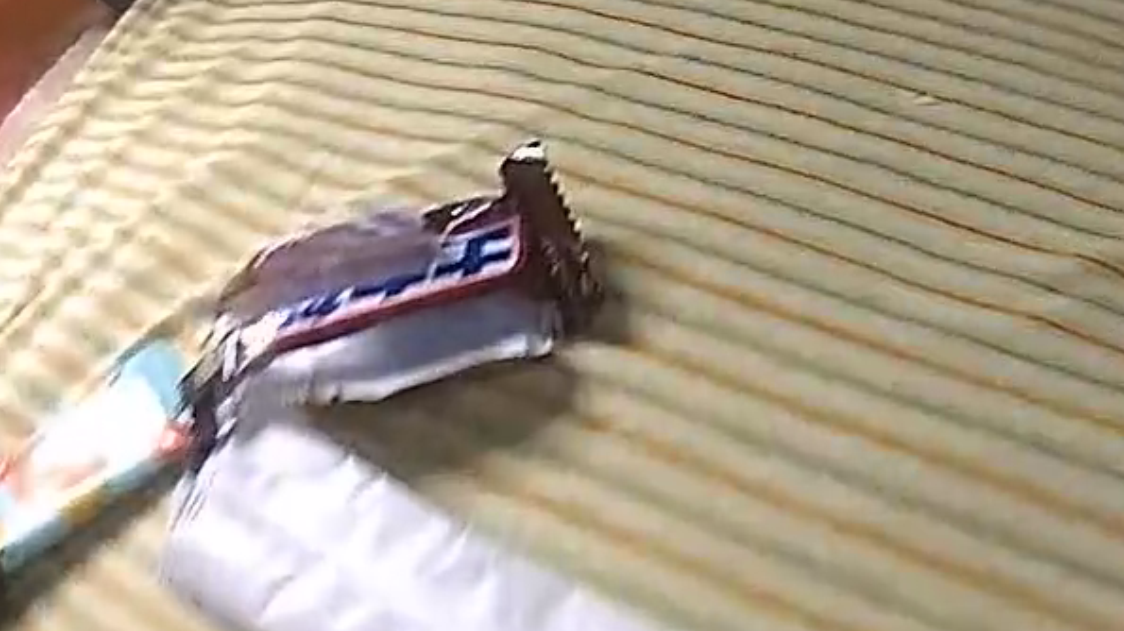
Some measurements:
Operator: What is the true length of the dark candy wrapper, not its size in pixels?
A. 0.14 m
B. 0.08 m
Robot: B. 0.08 m
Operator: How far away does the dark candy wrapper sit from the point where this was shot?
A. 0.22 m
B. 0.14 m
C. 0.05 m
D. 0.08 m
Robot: A. 0.22 m
